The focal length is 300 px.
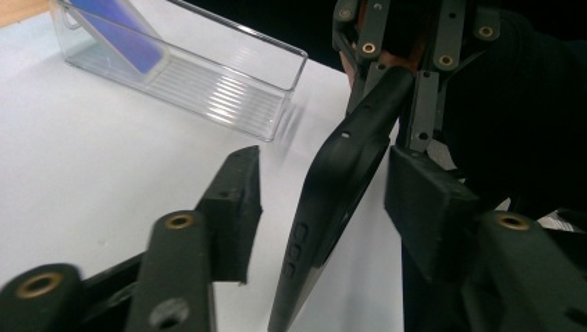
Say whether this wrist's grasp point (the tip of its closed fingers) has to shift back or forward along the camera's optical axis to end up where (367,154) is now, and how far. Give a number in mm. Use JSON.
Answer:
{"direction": "back", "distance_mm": 28}

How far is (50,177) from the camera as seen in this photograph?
9.47 inches

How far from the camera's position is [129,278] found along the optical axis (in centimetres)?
6.4

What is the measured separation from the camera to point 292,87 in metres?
0.334

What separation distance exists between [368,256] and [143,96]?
0.292m

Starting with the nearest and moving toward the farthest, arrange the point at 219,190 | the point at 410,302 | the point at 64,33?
the point at 219,190
the point at 410,302
the point at 64,33

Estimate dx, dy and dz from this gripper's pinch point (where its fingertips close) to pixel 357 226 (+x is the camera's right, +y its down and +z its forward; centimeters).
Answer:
(5.6, 5.5, 19.1)

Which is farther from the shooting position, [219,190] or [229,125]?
[229,125]

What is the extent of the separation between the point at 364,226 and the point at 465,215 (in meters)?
0.244

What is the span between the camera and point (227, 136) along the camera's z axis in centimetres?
33.0

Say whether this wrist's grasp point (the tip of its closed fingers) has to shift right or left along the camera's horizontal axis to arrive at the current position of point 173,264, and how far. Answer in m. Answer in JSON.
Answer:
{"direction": "left", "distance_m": 0.033}

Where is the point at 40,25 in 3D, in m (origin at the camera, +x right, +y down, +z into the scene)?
(-0.300, -0.167, 0.355)

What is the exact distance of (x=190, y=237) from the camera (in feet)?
0.206

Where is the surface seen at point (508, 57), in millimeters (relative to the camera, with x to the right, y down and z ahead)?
(158, -79, 216)

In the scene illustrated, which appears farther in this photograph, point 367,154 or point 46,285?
point 367,154

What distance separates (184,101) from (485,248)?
0.339 metres

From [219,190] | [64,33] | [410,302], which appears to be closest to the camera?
[219,190]

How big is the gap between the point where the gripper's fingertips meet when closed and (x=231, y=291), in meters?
0.154

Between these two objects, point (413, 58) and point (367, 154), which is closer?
point (367, 154)

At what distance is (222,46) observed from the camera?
445 millimetres

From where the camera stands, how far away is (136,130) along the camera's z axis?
0.975 ft

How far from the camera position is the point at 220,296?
8.71 inches

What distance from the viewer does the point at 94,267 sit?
0.683ft

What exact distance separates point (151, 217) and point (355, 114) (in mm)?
212

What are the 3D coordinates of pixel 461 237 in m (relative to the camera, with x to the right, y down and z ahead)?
(0.040, 0.017, 0.070)

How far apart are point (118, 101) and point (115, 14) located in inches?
3.82

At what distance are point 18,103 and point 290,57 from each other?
346 millimetres
